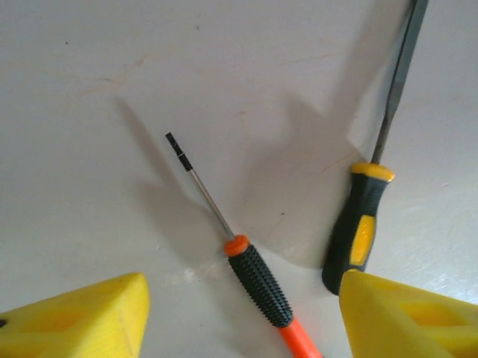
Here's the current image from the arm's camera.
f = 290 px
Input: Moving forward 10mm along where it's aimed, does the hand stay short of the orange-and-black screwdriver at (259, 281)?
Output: yes
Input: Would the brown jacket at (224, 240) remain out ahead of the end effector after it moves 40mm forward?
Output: This image doesn't seem to have a brown jacket in it.
